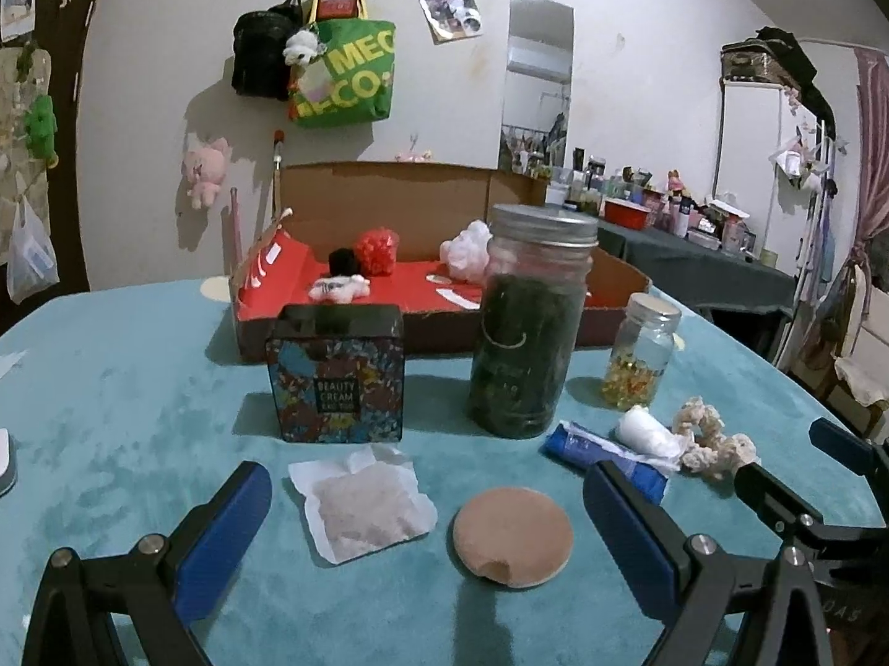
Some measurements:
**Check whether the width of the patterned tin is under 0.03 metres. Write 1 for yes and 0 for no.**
0

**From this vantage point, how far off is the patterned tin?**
It's about 0.180 metres away.

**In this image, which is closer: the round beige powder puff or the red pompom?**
Looks like the round beige powder puff.

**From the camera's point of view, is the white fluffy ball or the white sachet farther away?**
The white fluffy ball is further away.

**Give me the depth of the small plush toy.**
Estimated at 0.368 metres.

